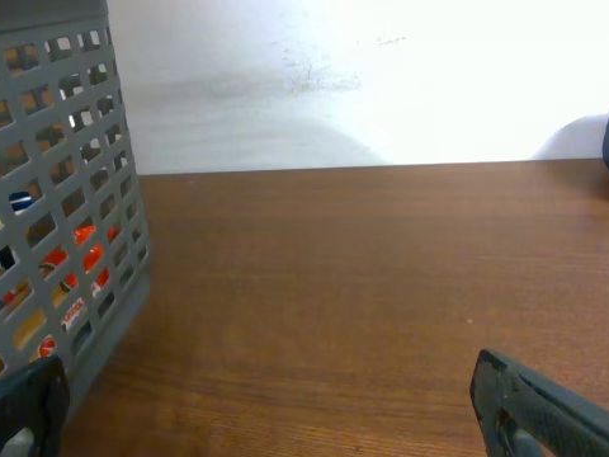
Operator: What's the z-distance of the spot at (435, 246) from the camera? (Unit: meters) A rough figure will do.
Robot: 0.43 meters.
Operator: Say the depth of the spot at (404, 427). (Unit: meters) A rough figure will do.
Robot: 0.26 meters.
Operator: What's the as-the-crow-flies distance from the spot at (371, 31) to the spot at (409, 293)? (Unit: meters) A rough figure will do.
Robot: 0.35 meters.
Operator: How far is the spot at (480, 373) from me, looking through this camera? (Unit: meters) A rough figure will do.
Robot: 0.10 meters.
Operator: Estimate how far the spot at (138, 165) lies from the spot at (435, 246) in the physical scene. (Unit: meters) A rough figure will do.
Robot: 0.53 meters.
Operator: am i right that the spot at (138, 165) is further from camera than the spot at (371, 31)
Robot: Yes.
